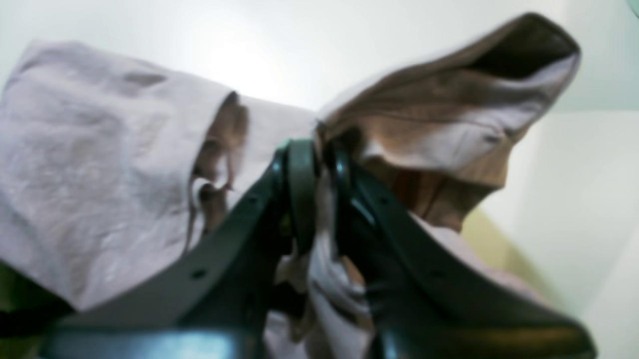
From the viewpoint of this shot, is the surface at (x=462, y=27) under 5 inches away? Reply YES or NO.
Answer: NO
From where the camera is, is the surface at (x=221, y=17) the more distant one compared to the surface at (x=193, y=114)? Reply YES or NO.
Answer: YES
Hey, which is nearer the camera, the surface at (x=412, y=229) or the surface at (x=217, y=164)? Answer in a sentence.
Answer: The surface at (x=412, y=229) is nearer.
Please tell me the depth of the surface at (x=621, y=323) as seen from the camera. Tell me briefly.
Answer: Depth: 9.1 inches.
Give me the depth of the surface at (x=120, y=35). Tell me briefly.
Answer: Estimated at 9.0 inches.
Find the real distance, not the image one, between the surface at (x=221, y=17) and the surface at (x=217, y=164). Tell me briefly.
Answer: 5.4 inches
